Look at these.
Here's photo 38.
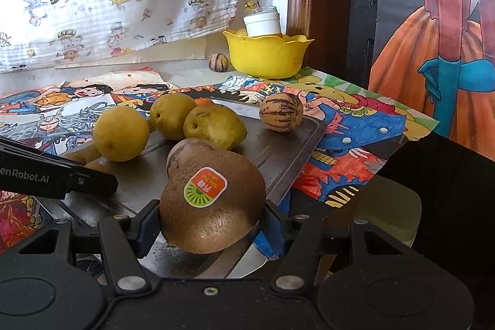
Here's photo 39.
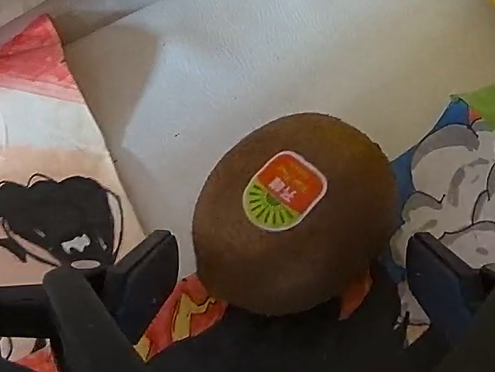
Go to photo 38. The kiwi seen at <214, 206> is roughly 1.9 in across.
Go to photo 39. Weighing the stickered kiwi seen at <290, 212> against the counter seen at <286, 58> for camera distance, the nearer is the stickered kiwi.
